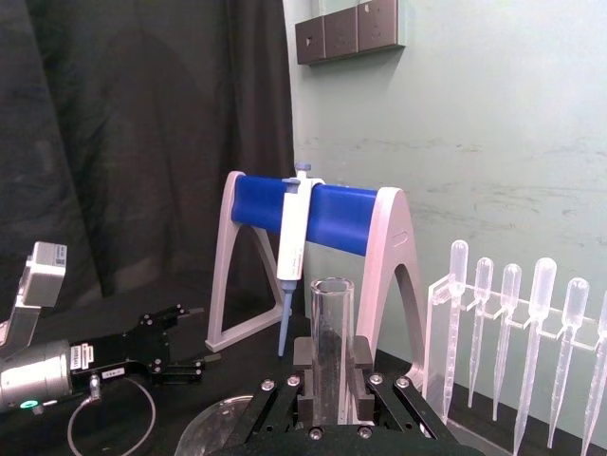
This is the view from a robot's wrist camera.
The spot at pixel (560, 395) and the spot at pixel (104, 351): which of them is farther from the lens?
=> It's the spot at pixel (104, 351).
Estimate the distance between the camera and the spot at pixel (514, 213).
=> 67.1 cm or so.
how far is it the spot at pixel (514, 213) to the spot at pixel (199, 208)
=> Close to 67.3 cm.
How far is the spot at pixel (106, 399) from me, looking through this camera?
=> 49.8 cm, roughly.
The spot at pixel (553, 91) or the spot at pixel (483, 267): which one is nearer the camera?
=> The spot at pixel (483, 267) is the nearer one.
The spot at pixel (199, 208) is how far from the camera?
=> That's 90.2 cm.
